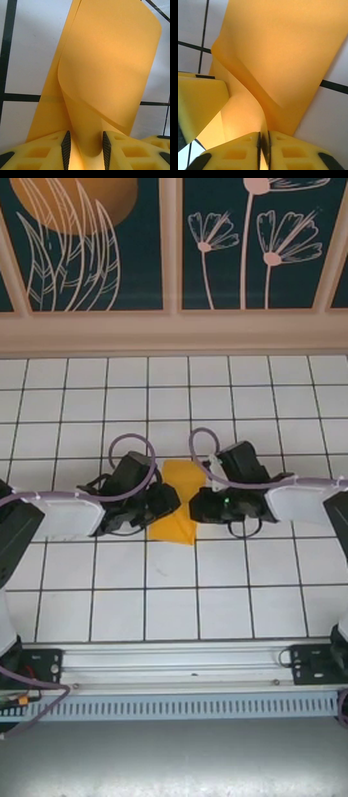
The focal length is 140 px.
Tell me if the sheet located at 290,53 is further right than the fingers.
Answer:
yep
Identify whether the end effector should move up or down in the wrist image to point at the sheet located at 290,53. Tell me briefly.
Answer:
Looks like up.
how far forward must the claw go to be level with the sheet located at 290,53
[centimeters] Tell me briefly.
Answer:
About 2.1 cm along the axis.
